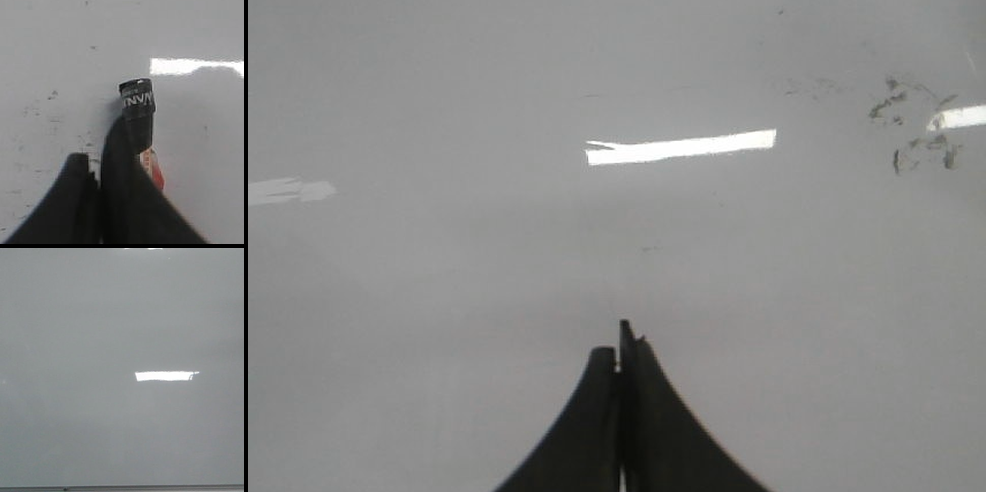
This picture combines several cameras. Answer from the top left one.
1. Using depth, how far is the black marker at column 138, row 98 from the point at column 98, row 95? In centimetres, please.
About 3.5 centimetres.
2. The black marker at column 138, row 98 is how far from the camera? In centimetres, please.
About 33.8 centimetres.
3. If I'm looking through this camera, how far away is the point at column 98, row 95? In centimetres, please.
About 36.3 centimetres.
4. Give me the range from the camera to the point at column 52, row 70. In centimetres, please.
About 36.0 centimetres.
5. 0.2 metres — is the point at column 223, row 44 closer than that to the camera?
Nope.
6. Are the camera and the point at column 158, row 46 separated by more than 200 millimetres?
Yep.
